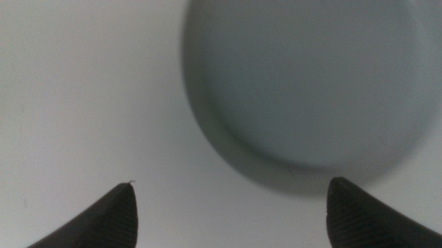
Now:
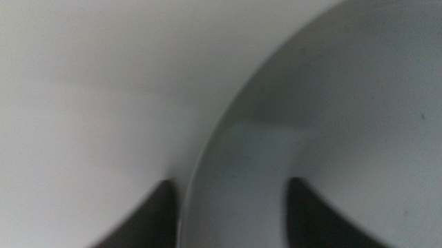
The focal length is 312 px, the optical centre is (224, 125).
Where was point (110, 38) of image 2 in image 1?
out of view
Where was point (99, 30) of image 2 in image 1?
out of view
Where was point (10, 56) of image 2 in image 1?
out of view
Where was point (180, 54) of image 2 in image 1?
out of view
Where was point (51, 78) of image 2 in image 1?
out of view
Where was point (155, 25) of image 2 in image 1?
out of view
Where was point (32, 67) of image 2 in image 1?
out of view
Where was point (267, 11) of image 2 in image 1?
out of view
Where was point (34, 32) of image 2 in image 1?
out of view
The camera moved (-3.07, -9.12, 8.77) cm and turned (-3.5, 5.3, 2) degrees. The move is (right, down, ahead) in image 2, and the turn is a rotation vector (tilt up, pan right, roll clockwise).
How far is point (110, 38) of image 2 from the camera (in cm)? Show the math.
Match in image 1: out of view, so can't triangulate
Estimated depth ≈ 10.6 cm
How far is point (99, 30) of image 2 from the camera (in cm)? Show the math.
Match in image 1: out of view, so can't triangulate
Estimated depth ≈ 10.5 cm
